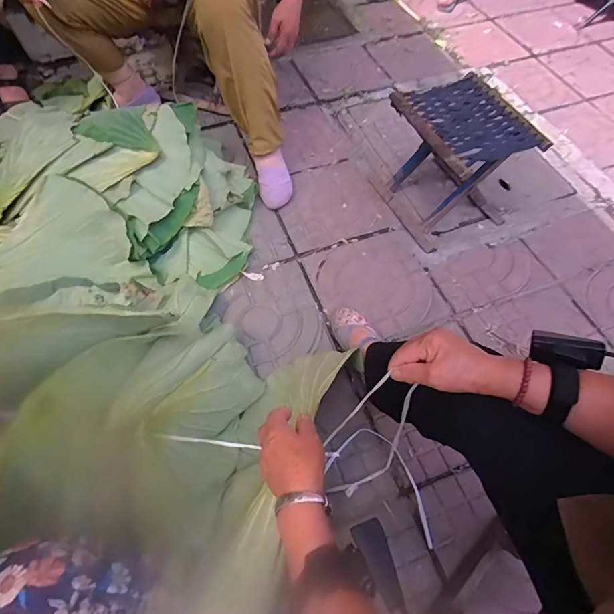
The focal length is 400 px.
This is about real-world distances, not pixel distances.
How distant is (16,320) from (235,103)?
71.0 centimetres

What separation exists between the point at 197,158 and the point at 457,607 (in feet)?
3.572

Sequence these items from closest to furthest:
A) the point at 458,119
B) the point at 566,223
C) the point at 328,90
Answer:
the point at 458,119, the point at 566,223, the point at 328,90

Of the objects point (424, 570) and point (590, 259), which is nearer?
point (424, 570)

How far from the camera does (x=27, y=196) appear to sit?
899 millimetres

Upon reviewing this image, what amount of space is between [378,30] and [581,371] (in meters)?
1.494

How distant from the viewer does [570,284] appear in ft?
3.331

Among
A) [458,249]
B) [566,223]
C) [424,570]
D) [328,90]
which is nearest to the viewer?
[424,570]

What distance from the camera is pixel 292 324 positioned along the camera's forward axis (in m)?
0.962

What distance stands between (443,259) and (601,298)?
39.5 cm

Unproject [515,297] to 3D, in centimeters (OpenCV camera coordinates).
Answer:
(51.7, -2.4, 100.2)

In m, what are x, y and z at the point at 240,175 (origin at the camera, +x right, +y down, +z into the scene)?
(-0.181, -0.358, 1.100)

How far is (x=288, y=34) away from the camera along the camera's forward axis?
3.439ft

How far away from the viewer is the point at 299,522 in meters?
0.382

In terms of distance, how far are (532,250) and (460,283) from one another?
238 millimetres

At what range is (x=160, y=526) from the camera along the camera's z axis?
2.145 feet

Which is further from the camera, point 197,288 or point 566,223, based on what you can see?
point 566,223

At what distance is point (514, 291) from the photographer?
100.8 cm

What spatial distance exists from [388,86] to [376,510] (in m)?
1.281

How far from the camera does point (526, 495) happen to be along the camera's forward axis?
1.450 ft

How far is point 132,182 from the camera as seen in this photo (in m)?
0.951

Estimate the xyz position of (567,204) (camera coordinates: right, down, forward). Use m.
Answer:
(0.769, -0.303, 1.193)

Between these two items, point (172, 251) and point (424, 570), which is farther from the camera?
point (172, 251)
